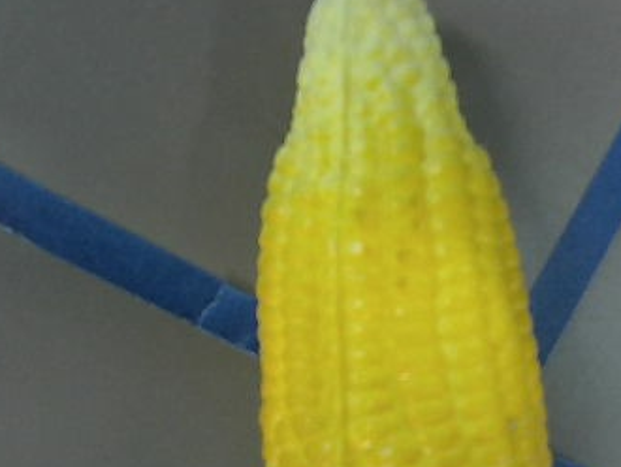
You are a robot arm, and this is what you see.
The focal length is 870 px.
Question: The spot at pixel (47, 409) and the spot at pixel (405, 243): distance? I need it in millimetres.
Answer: about 79 mm

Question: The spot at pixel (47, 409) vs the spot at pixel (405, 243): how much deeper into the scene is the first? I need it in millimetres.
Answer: about 32 mm

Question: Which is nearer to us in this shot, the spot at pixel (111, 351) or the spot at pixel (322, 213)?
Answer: the spot at pixel (322, 213)

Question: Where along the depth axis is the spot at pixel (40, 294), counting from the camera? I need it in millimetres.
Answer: about 167 mm

